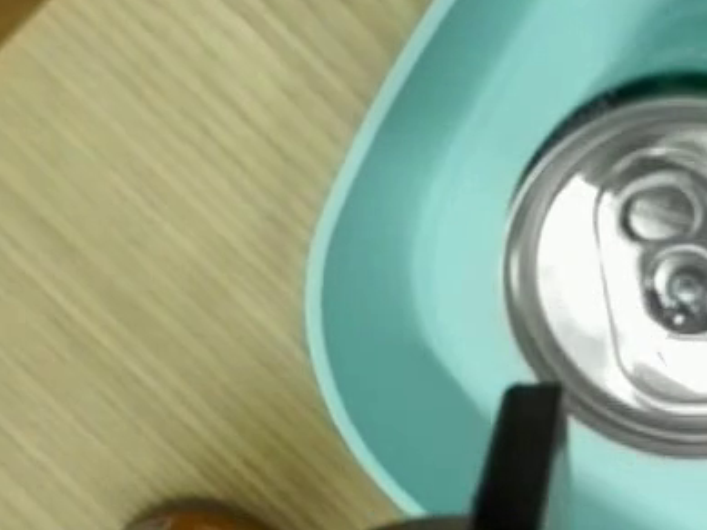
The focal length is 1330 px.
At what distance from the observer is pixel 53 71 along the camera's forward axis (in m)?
0.32

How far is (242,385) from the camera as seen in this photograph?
338 mm

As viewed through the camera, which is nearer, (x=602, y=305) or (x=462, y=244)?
(x=602, y=305)

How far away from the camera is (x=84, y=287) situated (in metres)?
0.34

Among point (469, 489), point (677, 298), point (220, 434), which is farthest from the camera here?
point (220, 434)

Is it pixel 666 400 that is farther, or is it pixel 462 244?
pixel 462 244

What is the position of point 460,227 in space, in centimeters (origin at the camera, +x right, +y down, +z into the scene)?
(2.5, -0.9, 30.6)

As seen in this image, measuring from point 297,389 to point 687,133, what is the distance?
0.590 feet

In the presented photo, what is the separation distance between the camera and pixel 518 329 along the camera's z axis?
0.610 ft

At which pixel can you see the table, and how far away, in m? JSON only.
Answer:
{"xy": [102, 149], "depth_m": 0.325}

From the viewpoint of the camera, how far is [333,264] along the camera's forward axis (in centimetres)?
30.3

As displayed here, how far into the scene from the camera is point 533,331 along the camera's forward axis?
0.606 ft

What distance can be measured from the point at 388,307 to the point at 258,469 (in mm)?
59

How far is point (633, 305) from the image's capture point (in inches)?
7.00

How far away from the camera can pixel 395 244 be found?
31.0cm

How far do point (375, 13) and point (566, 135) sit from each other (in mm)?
128

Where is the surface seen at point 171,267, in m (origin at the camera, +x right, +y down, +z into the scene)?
(-0.041, 0.001, 0.331)
